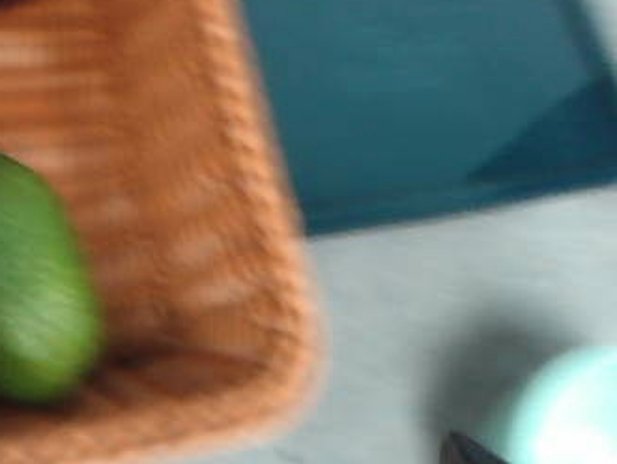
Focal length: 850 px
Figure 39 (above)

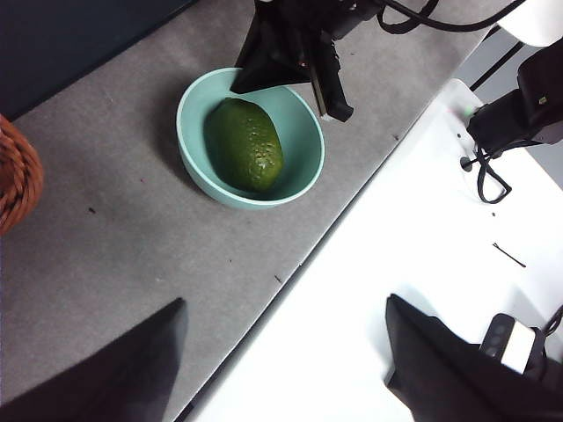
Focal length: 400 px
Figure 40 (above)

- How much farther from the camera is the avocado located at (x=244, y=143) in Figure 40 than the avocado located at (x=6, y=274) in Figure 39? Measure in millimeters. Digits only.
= 73
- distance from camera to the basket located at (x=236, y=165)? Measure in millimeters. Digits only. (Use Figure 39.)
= 298
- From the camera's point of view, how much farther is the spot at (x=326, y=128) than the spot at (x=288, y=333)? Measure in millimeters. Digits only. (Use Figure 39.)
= 113
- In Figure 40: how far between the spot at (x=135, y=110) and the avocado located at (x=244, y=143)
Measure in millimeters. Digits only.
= 100
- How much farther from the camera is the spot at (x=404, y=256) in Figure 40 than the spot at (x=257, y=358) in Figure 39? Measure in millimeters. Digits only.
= 130
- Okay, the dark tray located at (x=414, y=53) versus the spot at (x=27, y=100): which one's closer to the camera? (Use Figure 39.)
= spot at (x=27, y=100)
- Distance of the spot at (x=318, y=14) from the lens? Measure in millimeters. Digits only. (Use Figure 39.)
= 413
